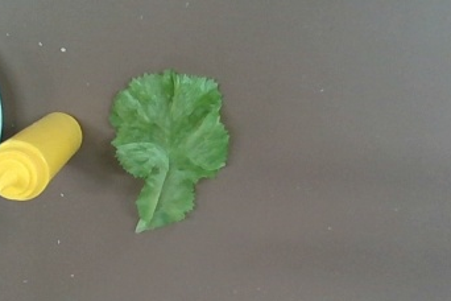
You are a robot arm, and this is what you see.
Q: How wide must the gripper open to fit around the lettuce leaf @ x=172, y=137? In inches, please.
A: The lettuce leaf @ x=172, y=137: about 4.3 inches.
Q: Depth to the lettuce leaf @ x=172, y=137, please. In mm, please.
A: I'd say 507 millimeters.
